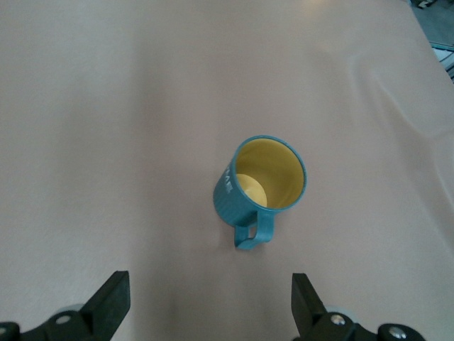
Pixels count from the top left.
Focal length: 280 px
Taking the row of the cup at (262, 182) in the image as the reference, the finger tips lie below it.
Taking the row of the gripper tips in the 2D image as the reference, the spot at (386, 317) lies below it.
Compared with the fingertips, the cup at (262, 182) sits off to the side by 2.1 in right.
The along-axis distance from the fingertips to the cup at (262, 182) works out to 7.4 in.
